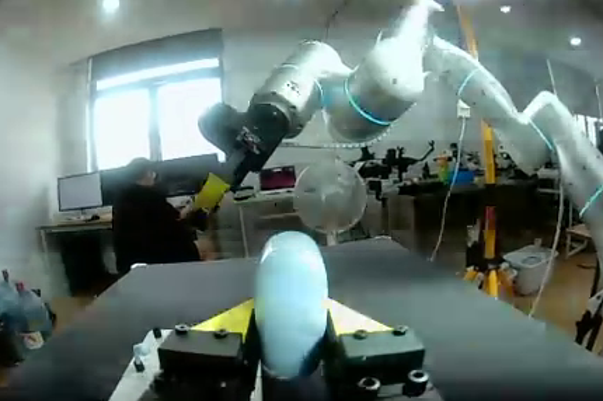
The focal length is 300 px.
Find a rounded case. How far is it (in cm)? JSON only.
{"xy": [290, 297], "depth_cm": 9.3}
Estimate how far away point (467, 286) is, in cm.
38.8
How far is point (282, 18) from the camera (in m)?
2.650
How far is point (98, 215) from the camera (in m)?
2.283
